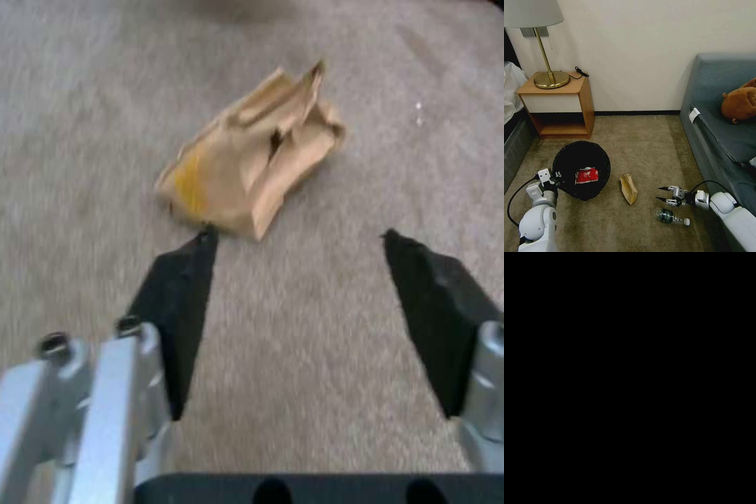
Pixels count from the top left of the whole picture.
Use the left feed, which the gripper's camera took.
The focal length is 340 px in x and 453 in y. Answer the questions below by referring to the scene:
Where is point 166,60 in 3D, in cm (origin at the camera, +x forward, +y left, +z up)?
(40.6, 9.8, 16.8)

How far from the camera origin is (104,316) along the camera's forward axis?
0.25m

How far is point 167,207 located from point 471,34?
670 millimetres

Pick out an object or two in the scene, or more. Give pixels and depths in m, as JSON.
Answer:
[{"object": "crumpled yellow-brown snack packet", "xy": [252, 158], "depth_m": 0.288}]

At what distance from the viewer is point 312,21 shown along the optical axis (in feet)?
1.72

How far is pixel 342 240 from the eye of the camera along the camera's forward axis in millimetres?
331

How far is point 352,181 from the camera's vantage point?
1.229 feet

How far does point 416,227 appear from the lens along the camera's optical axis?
0.36 meters

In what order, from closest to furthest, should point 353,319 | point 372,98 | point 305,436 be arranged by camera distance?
1. point 305,436
2. point 353,319
3. point 372,98

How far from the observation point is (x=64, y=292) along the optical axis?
0.834 ft

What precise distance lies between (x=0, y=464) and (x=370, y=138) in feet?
1.41

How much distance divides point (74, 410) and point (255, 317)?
20.2 centimetres

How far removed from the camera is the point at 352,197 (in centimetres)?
36.2

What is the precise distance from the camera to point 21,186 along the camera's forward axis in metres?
0.29

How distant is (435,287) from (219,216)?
0.22 metres

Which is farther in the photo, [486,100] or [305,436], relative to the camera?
[486,100]

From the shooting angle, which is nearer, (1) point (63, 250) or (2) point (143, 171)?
(1) point (63, 250)

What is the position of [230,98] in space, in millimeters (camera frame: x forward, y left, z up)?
(399, 25, 134)
